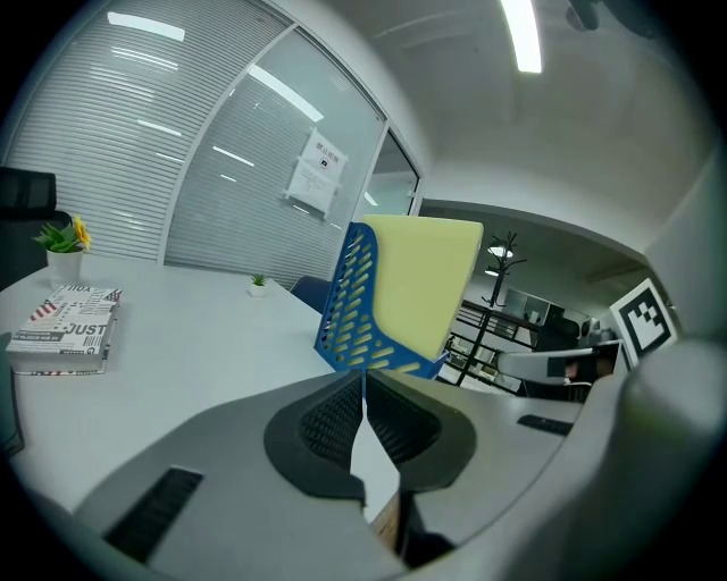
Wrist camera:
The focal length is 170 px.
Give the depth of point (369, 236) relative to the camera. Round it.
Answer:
31 cm
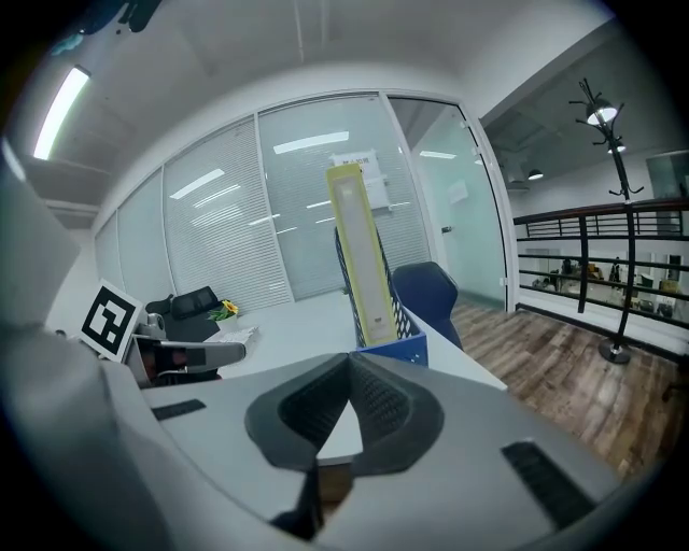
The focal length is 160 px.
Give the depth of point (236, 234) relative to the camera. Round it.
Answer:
106 cm
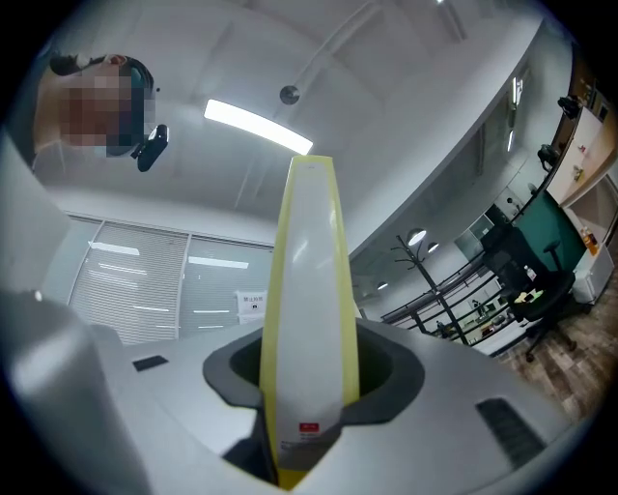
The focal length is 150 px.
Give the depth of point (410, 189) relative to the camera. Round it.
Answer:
166 cm
